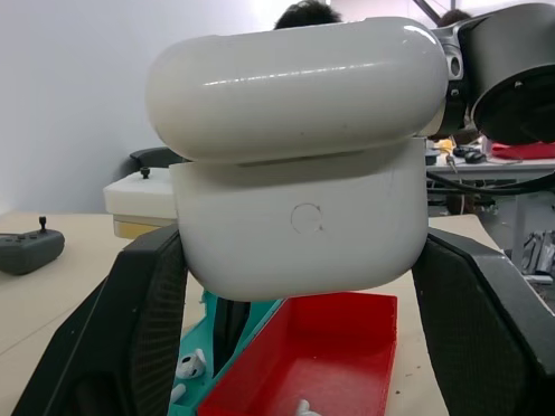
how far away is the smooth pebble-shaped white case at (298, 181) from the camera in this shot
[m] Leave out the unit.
0.084
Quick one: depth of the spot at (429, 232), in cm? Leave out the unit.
9.4
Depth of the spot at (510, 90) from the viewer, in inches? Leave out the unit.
9.5
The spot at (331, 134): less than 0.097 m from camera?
yes
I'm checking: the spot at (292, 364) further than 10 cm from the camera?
yes
